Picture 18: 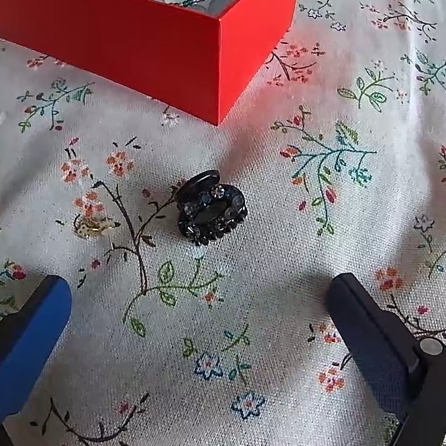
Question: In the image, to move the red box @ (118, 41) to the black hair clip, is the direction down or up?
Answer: Down.

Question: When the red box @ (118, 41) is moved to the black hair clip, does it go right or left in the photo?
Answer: Right.

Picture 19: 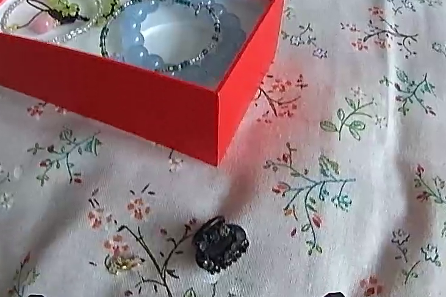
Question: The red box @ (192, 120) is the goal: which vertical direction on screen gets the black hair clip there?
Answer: Up.

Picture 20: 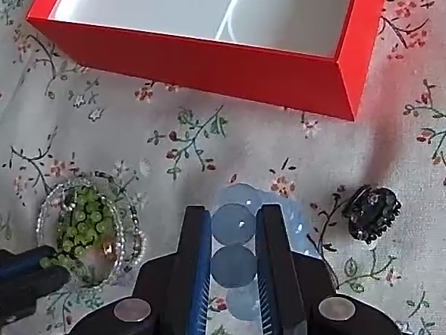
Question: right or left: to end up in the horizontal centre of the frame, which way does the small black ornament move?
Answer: Left.

